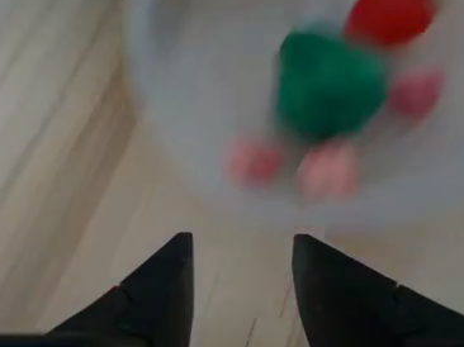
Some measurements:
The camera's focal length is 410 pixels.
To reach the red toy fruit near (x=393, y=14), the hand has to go right.
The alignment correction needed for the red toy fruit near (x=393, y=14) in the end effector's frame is 0.083 metres to the right and 0.066 metres up.
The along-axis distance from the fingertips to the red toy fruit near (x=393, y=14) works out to 0.123 metres.
